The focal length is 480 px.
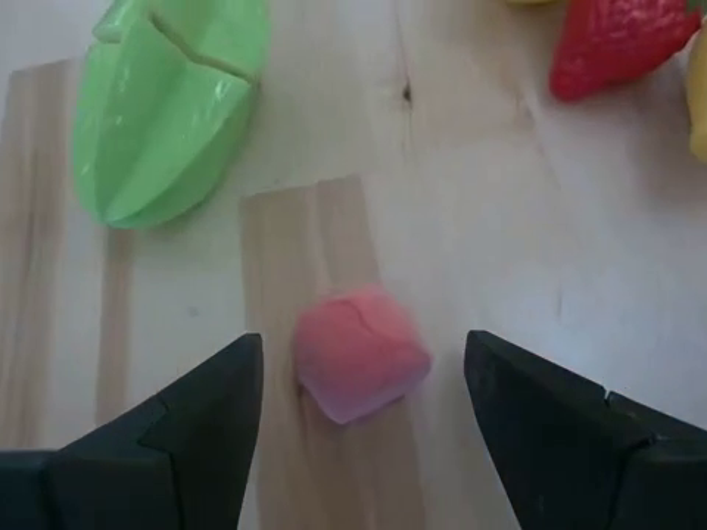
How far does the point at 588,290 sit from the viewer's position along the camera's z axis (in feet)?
0.41

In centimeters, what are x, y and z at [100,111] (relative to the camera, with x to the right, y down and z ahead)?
(-6.6, -4.0, 12.1)

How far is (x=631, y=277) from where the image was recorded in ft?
0.41

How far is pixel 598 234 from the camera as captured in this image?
0.13 m

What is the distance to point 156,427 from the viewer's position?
0.06 m

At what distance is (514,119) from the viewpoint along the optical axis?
14.4 centimetres

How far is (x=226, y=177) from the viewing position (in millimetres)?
148

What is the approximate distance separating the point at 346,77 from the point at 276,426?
110mm

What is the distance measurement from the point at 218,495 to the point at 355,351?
4.1 cm

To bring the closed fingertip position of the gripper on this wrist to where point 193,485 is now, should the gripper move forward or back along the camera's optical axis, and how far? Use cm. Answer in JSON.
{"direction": "back", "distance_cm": 4.7}

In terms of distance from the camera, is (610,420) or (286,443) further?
(286,443)

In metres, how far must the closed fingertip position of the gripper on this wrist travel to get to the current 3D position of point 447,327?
0.03

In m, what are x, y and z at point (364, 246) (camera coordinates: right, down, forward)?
(0.003, -0.005, 0.135)

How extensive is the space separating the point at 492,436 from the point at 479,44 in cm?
12.0

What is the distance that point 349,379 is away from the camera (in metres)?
0.10

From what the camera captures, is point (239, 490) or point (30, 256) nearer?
point (239, 490)

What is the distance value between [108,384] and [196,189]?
6.0 cm

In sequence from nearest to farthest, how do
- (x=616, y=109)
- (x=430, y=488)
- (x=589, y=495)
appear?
1. (x=589, y=495)
2. (x=430, y=488)
3. (x=616, y=109)

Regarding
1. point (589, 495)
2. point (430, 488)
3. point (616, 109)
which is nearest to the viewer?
point (589, 495)

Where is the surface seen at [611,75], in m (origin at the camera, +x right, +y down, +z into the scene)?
(0.070, -0.051, 0.134)

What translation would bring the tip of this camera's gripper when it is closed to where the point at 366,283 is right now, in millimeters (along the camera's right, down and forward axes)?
(0, -14, 22)

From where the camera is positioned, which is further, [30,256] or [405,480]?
[30,256]

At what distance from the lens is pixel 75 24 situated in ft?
0.59

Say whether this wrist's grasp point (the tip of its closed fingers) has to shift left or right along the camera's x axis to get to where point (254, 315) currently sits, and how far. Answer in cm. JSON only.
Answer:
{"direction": "left", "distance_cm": 3.0}

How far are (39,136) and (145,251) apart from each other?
0.219ft

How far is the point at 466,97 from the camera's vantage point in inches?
5.86
